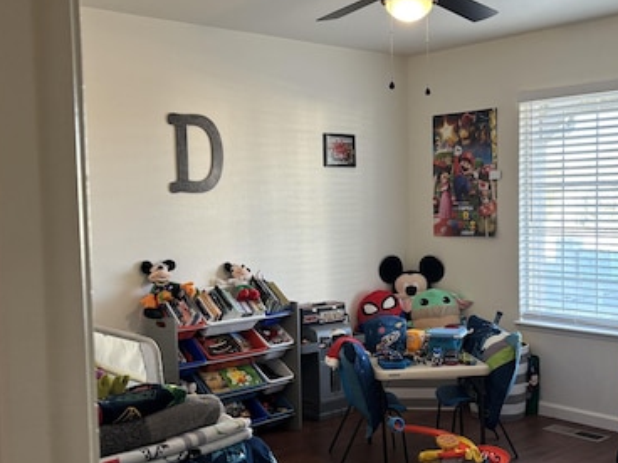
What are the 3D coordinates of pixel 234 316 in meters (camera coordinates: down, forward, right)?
(0.54, 4.96, -0.47)

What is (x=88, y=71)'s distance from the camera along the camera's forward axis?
4.58m

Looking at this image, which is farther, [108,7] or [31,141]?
[108,7]

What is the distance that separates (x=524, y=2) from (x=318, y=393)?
9.40 ft

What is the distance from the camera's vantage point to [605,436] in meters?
4.78

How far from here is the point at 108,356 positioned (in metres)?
3.69

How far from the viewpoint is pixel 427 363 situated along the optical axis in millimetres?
4370

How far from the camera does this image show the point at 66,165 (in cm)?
61

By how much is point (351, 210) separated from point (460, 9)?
2491mm

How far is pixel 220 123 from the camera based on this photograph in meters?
5.12

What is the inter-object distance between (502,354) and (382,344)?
74 cm

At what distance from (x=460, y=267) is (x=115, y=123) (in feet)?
9.04

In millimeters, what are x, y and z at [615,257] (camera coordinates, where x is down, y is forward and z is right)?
(170, 4901, 2005)

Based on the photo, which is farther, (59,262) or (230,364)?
(230,364)

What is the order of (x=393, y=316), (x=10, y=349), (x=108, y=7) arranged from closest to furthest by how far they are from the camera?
(x=10, y=349) → (x=108, y=7) → (x=393, y=316)

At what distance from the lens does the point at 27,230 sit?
1.93ft

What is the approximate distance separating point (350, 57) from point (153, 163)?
1.84 meters

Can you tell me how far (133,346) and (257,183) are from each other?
1.89 meters

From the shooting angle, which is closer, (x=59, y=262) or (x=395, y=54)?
(x=59, y=262)

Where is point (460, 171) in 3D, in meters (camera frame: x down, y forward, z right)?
(-0.45, 5.80, 1.16)

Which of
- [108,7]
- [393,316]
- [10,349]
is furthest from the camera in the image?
[393,316]

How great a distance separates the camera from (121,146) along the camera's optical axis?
15.4ft

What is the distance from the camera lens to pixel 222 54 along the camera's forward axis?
16.8 feet
